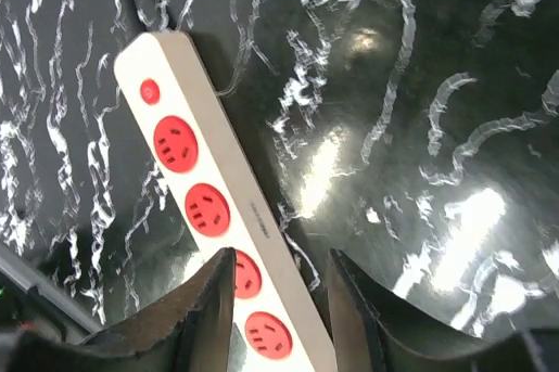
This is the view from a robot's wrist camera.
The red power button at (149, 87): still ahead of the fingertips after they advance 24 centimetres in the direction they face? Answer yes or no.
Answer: no
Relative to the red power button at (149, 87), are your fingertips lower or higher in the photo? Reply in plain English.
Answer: In the photo, the fingertips appear lower than the red power button at (149, 87).
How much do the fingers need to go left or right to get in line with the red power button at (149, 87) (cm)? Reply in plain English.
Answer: Measured sideways from the fingers, the position of the red power button at (149, 87) is 8.0 centimetres left.
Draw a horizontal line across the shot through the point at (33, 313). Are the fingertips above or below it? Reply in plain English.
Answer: In the shot, the fingertips are above the point at (33, 313).
